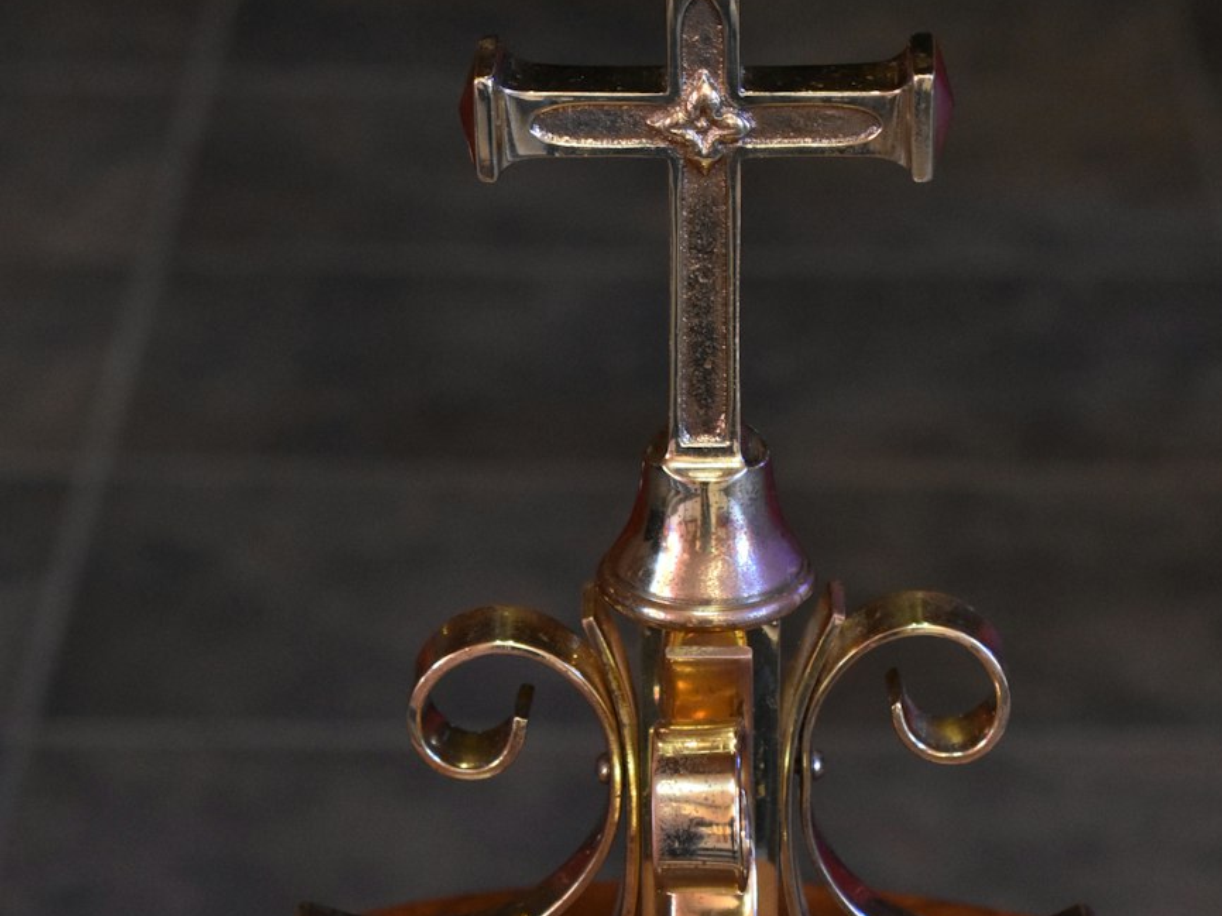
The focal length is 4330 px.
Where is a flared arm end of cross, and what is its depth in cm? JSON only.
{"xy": [924, 106], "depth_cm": 121.2}
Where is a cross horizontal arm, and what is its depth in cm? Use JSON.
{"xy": [757, 110], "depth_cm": 121.5}
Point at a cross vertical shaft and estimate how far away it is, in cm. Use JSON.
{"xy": [703, 191], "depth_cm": 122.8}
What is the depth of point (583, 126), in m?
1.225
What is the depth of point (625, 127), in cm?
122.2
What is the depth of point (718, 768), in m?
1.240
